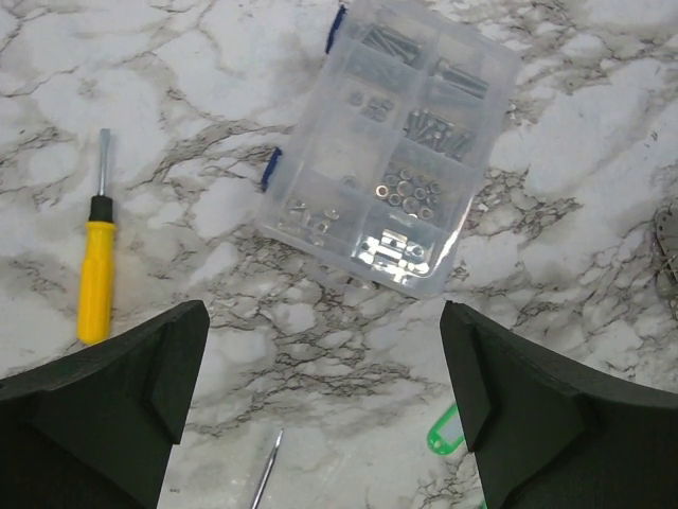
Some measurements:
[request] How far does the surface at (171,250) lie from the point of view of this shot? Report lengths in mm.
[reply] 299
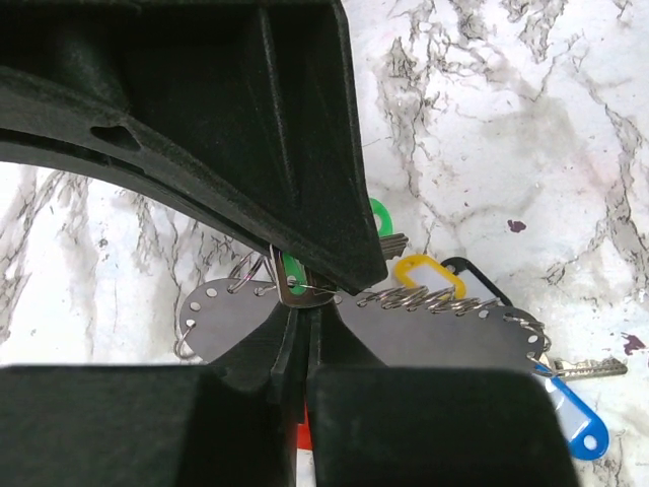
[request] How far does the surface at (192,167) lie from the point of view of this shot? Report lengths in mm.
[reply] 86
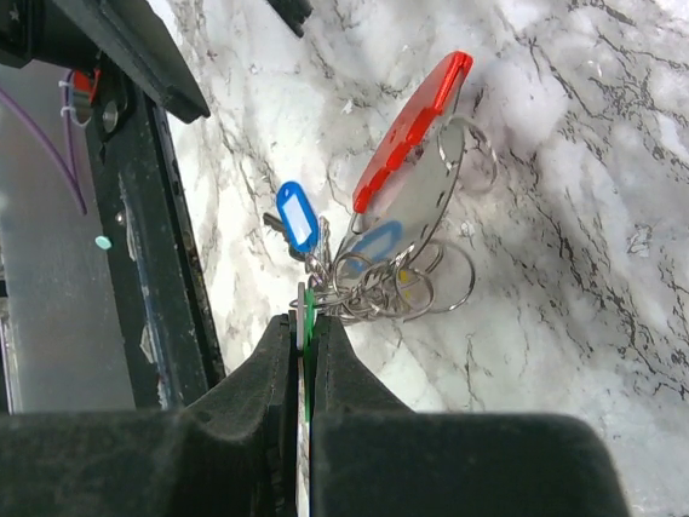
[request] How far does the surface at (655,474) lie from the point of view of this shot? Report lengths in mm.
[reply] 172
